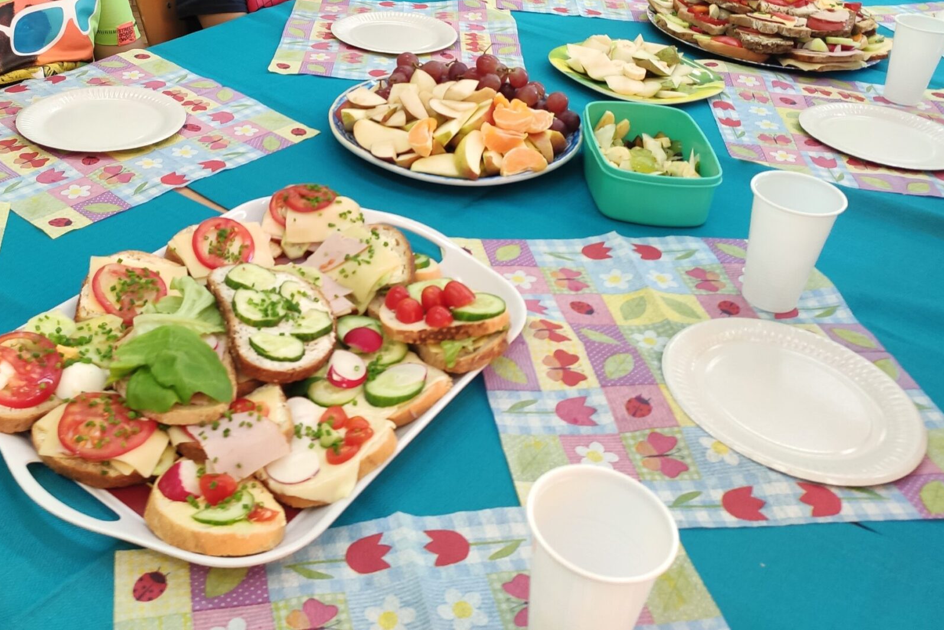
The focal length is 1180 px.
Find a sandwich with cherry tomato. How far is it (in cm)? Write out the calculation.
Location: (214, 512)
Edge pixels: (150, 497), (283, 528)
Size in pixels = √((283 − 150)² + (528 − 497)²) = 137 px
Actual size ≈ 7.7 cm
Distance = focal length × actual size ÷ size in pixels = 1180 × 7.7 ÷ 137 = 66.3 cm
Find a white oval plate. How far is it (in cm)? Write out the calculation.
Location: (303, 518)
Edge pixels: (74, 523), (510, 284)
Size in pixels = √((510 − 74)² + (523 − 284)²) = 497 px
Actual size ≈ 29.4 cm
Distance = focal length × actual size ÷ size in pixels = 1180 × 29.4 ÷ 497 = 69.8 cm
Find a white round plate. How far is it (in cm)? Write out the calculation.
Location: (795, 401)
Edge pixels: (665, 349), (923, 453)
Size in pixels = √((923 − 665)² + (453 − 349)²) = 278 px
Actual size ≈ 18.6 cm
Distance = focal length × actual size ÷ size in pixels = 1180 × 18.6 ÷ 278 = 78.9 cm
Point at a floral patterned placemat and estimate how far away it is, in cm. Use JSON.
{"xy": [99, 175], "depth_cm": 105.5}
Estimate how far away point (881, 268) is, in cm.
97.4
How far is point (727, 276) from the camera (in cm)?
94.2
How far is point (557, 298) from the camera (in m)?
0.906
